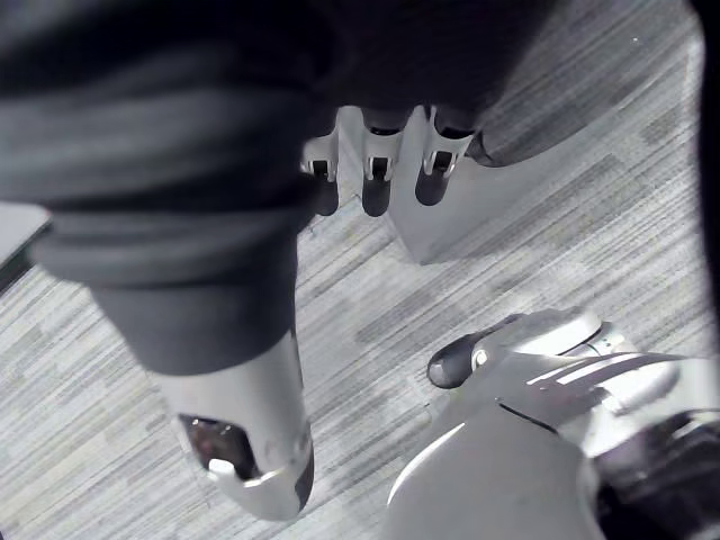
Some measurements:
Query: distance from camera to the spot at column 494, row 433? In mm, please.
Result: 89 millimeters.
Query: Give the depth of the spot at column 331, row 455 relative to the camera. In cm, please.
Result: 62.8 centimeters.
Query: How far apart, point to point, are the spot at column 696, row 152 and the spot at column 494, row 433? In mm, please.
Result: 715 millimeters.
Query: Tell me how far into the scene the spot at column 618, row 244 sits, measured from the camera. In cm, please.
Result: 54.3 centimeters.
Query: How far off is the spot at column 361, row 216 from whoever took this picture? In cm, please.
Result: 66.7 centimeters.
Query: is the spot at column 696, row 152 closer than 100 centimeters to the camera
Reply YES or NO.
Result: YES.
